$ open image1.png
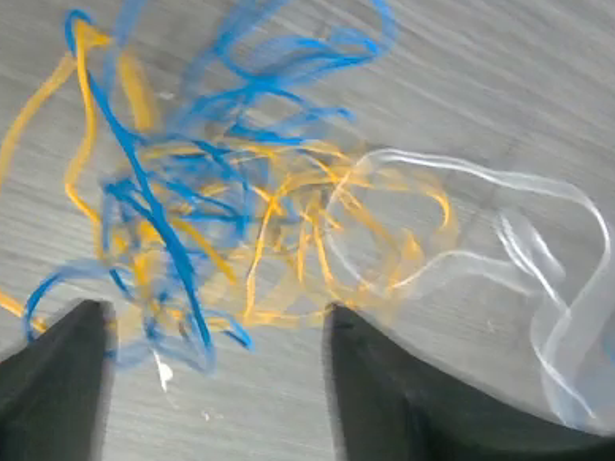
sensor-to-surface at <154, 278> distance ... 10 inches
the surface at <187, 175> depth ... 10 inches
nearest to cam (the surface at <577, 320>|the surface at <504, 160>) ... The surface at <504, 160>
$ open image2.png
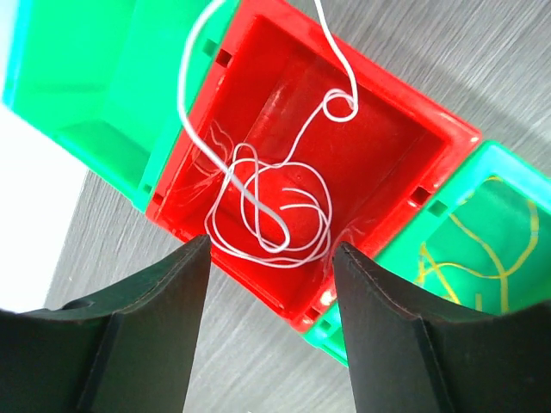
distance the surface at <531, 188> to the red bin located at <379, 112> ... 4 inches
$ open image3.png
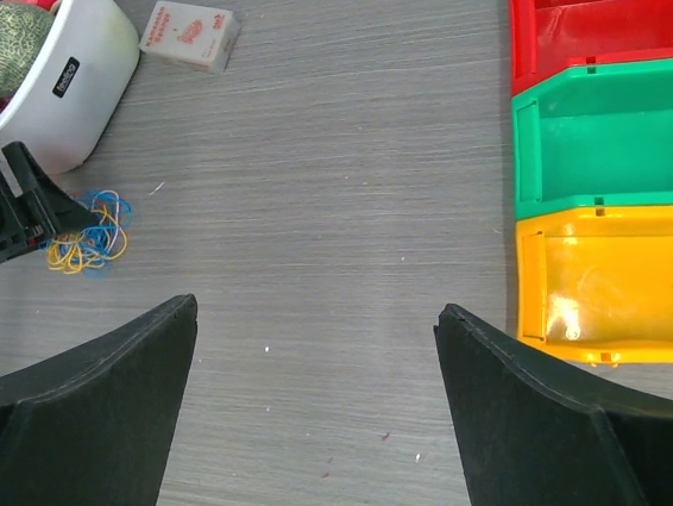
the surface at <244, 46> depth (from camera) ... 22 inches
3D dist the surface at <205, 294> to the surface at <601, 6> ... 20 inches
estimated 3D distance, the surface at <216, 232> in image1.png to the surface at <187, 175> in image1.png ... 1 inch
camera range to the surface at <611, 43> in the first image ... 11 inches
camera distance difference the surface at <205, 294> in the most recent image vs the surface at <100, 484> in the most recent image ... 17 inches
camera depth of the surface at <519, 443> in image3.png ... 4 inches
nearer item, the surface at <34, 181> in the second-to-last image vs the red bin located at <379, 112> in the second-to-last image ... The red bin located at <379, 112> in the second-to-last image
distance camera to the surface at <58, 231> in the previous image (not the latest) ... 14 inches
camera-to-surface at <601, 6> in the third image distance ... 19 inches
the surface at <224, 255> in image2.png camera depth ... 10 inches
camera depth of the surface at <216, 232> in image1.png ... 10 inches
